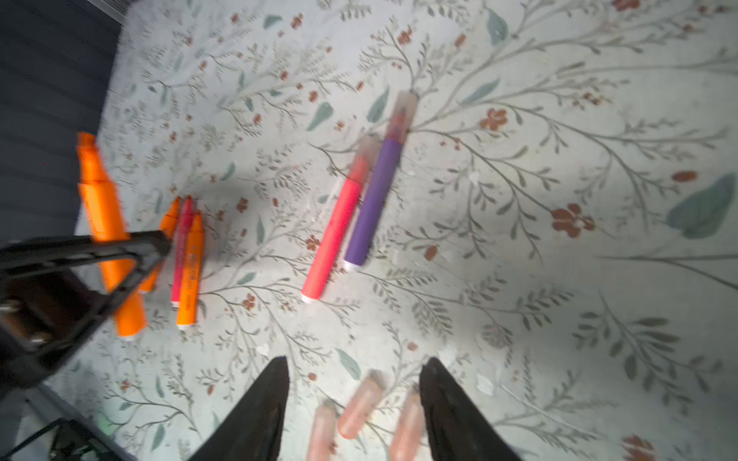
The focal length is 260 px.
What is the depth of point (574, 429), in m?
0.130
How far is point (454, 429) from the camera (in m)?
0.065
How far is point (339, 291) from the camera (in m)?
0.206
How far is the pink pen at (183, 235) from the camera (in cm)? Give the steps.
Real size ≈ 11.8 cm
Edge pixels: (172, 303), (190, 196)
Size in the image = √((190 - 172)² + (303 - 196)²) = 109 px
Depth = focal length · real size / size in the image = 260 · 11.8 / 109 = 28.1 cm
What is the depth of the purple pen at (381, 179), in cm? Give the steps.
Real size ≈ 13.4 cm
Edge pixels: (351, 270), (410, 92)
Size in the image = √((410 - 351)² + (270 - 92)²) = 188 px
Depth = focal length · real size / size in the image = 260 · 13.4 / 188 = 18.5 cm
